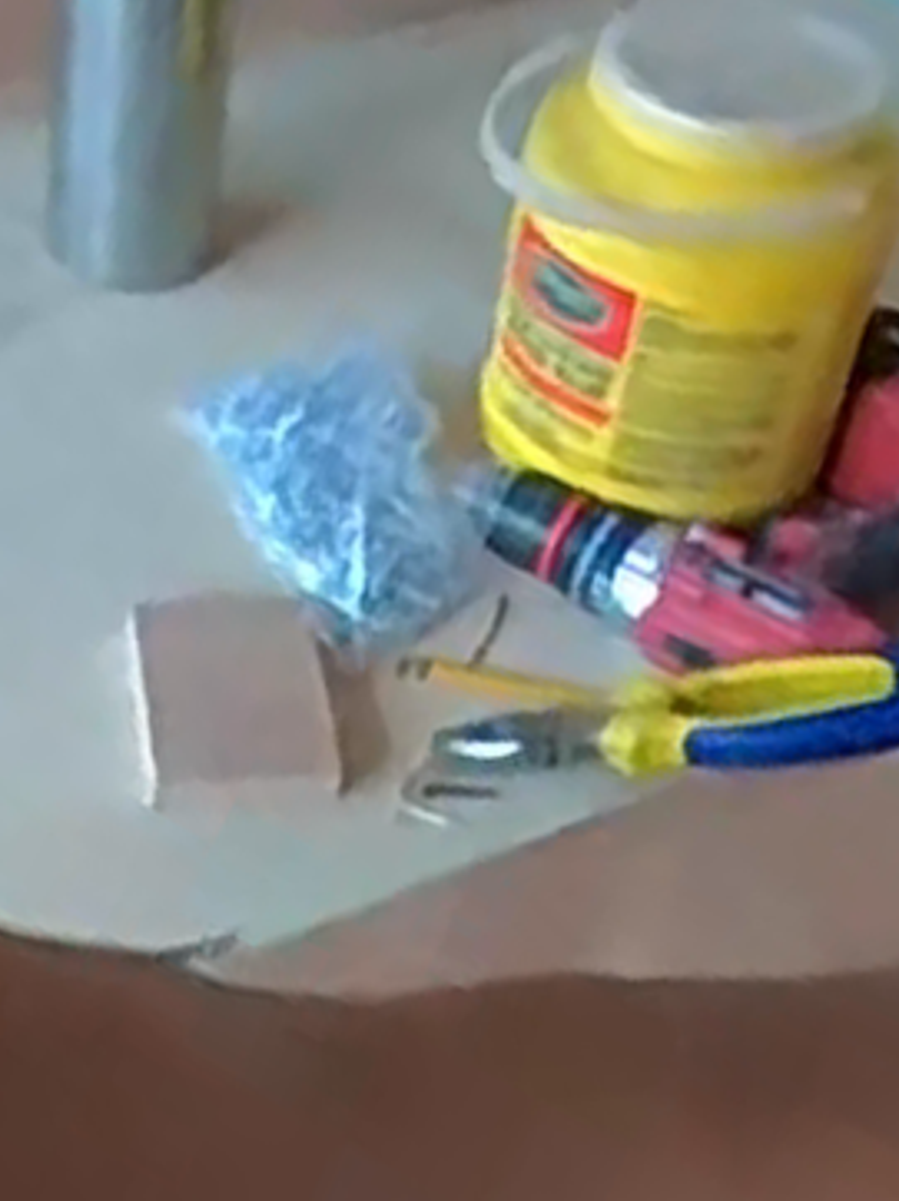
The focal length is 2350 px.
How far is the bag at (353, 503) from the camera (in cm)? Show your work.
Edge pixels: (275, 366), (417, 642)
True span ≈ 14.2 cm
Span in pixels = sqrt((417 - 275)^2 + (642 - 366)^2) = 310 px
Distance from the camera = focal length * true span / span in pixels = 2350 * 14.2 / 310 = 107.6 cm
